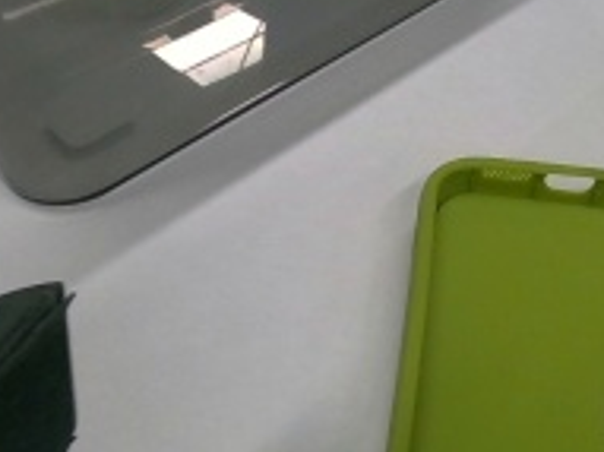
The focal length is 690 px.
Range to the surface at [7, 289]? Measure in meters. Use a full sentence.
=> The distance from the camera to the surface at [7, 289] comes out to 0.175 m.
Guess how far the box @ [153, 42] is from the lens. Measure in meters. Tell me briefly.
=> From the lens, the box @ [153, 42] is about 0.176 m away.
Looking at this photo, is the case @ [548, 421] farther from the camera than the surface at [298, 181]?
=> No
